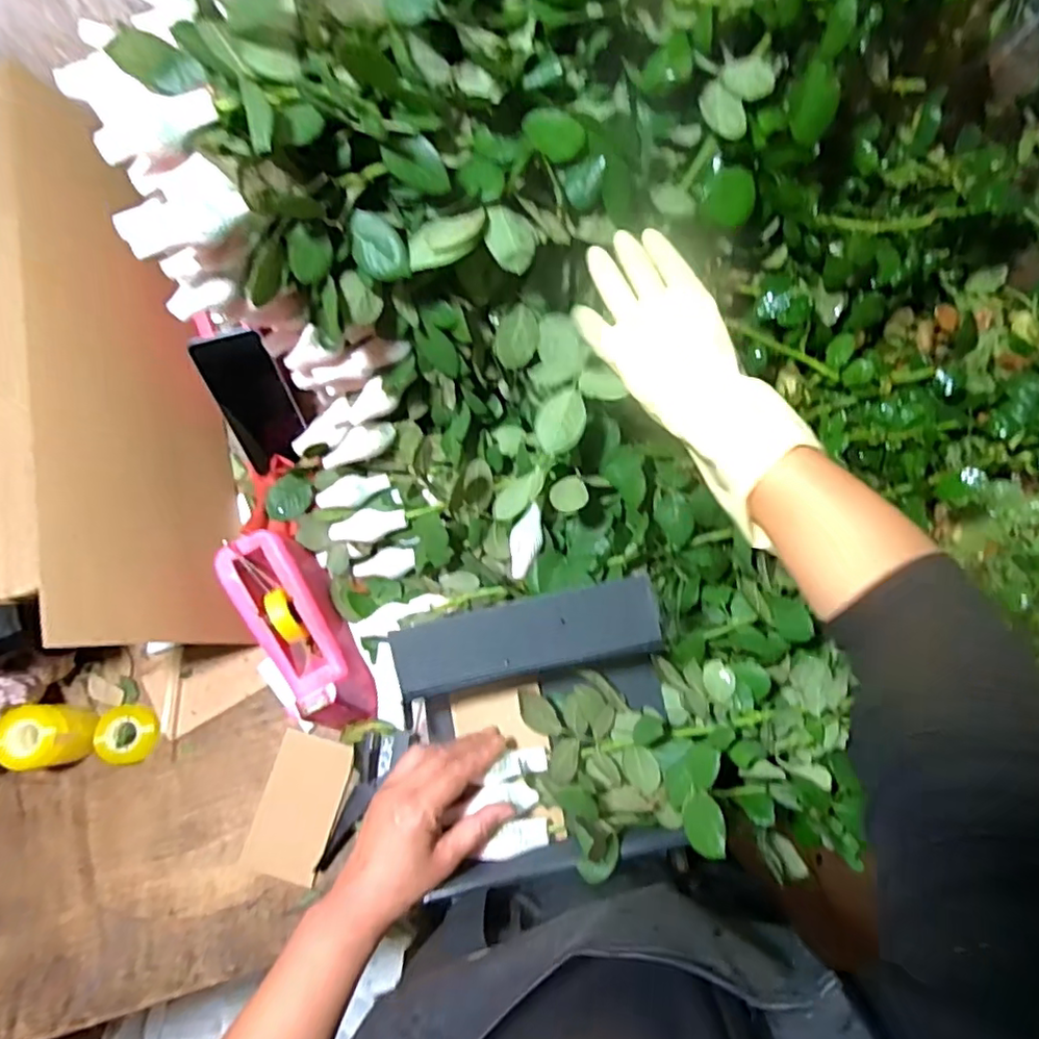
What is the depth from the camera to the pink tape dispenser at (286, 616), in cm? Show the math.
Edge pixels: (243, 533), (361, 721)
Real span across the view ≈ 22.9 cm
Apparent span = √((361 − 243)² + (721 − 533)²) = 222 px
Focal length ≈ 620 px
Depth = focal length × real span ÷ apparent span = 620 × 22.9 ÷ 222 = 64.0 cm
